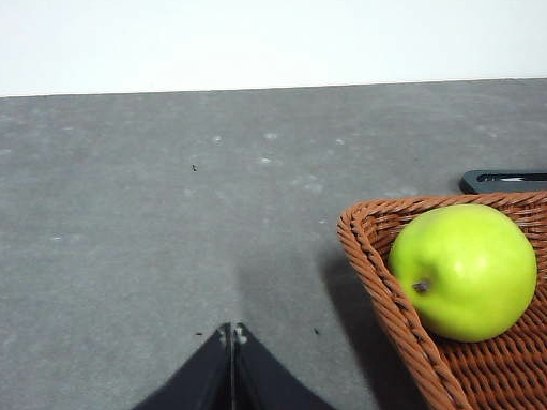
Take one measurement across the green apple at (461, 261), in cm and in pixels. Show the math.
Actual size ≈ 7.1 cm
Endpoints: (427, 211), (508, 328)
Apparent size = sqrt((508 - 427)^2 + (328 - 211)^2) = 142 px
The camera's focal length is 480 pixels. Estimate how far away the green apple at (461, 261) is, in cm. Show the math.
Distance from the camera = focal length * actual size / apparent size = 480 * 7.1 / 142 = 24.0 cm
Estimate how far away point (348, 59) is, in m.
0.735
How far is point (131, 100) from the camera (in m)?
0.698
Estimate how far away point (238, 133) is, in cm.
59.0
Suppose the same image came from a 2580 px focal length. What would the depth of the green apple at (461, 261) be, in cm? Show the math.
Distance from the camera = focal length * actual size / apparent size = 2580 * 7.1 / 142 = 129.0 cm
